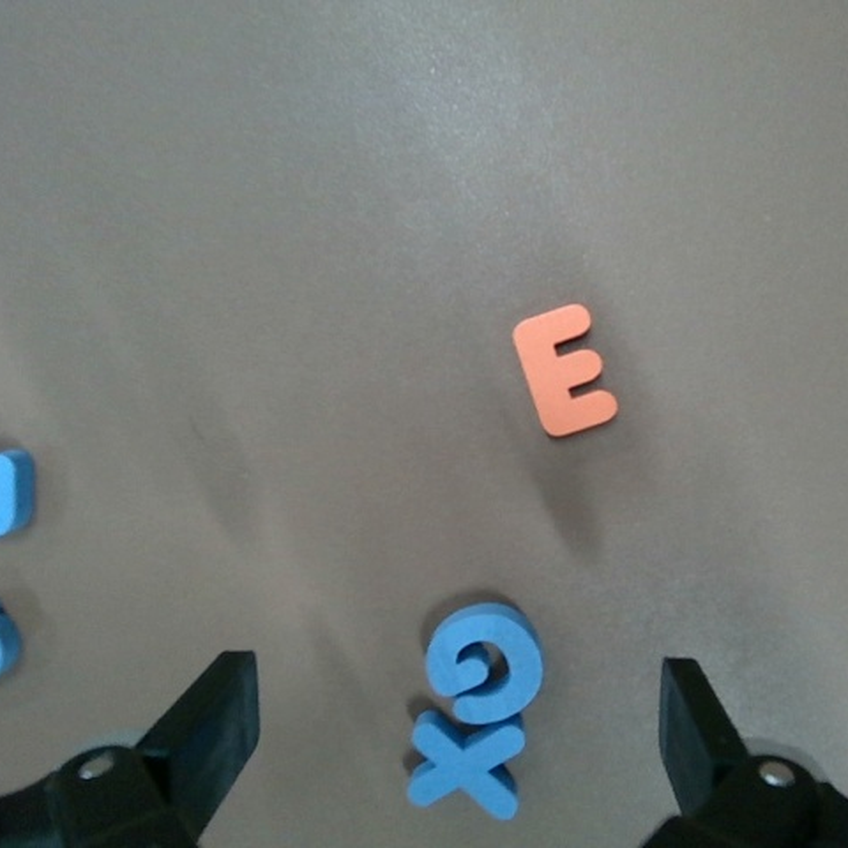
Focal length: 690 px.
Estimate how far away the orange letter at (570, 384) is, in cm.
17.8
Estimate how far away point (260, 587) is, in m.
0.195
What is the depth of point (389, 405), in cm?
18.7
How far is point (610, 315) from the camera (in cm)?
18.3
